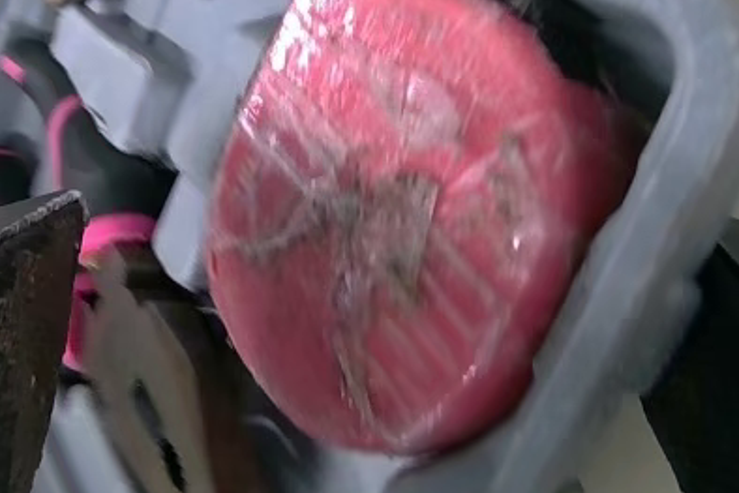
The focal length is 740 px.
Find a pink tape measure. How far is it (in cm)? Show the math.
Position in the image: (415, 225)
Opposite edges: (302, 429), (499, 4)
Size in pixels = sqrt((499 - 302)**2 + (429 - 4)**2) = 468 px
Actual size ~ 5.8 cm
Distance = focal length * actual size / size in pixels = 740 * 5.8 / 468 = 9.2 cm
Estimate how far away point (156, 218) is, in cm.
14.2
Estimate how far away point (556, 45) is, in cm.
8.4
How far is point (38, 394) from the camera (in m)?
0.083
